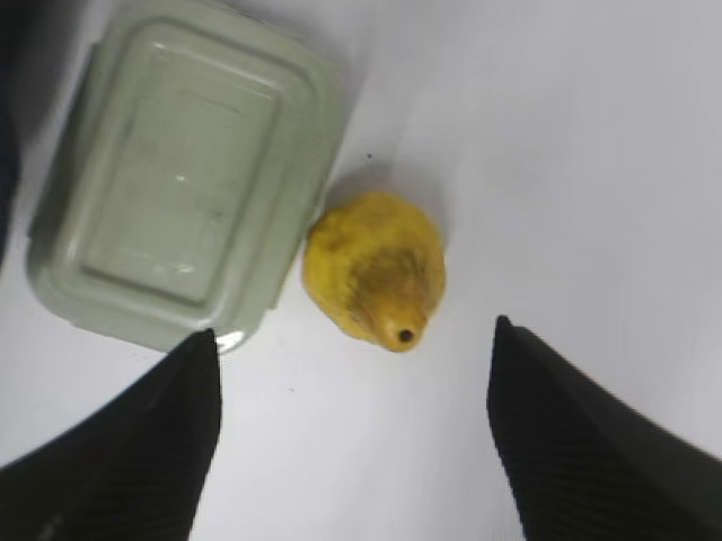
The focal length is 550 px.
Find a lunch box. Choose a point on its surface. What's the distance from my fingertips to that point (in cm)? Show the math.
Where the fingertips would meet: at (358, 366), depth ≈ 12.1 cm
Lunch box: at (186, 169), depth ≈ 23.0 cm
Forward = object depth − fingertip depth = 23.0 − 12.1 = 10.9 cm
Right of the fingertips ≈ -7.2 cm
Down from the fingertips ≈ -5.9 cm
Straight-line distance = √(forward² + right² + down²) = √(10.9² + (-7.2)² + (-5.9)²) = 14.3 cm
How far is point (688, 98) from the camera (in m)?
0.30
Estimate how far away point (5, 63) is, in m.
0.25
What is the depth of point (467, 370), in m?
0.31
